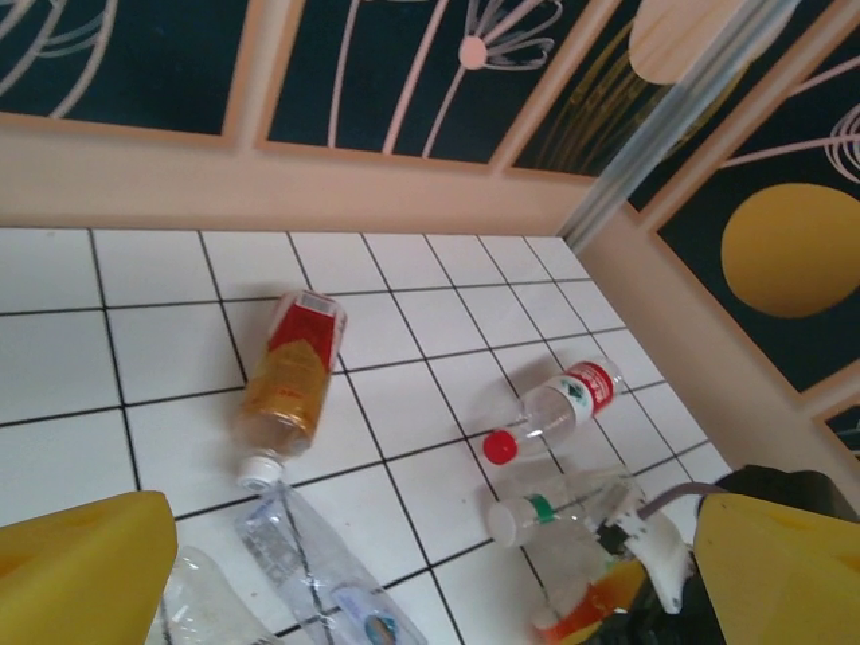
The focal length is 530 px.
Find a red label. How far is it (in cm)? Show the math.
Position in the image: (312, 327)
Endpoints: (277, 325), (332, 341)
Size in the image = √((332 − 277)² + (341 − 325)²) = 57 px
True size ≈ 5.0 cm
Depth = focal length × true size ÷ size in the image = 530 × 5.0 ÷ 57 = 46.5 cm
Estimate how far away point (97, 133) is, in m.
0.446
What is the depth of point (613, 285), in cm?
90.8
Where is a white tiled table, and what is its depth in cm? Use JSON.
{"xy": [149, 350], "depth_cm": 45.8}
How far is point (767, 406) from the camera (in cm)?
73.6
